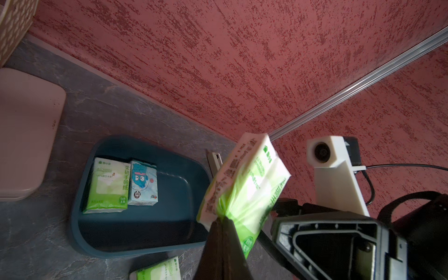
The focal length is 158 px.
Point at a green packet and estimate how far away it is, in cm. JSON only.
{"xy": [244, 184], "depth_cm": 10.1}
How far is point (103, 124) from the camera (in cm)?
31.1
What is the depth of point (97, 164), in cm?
24.0
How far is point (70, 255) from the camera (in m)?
0.20
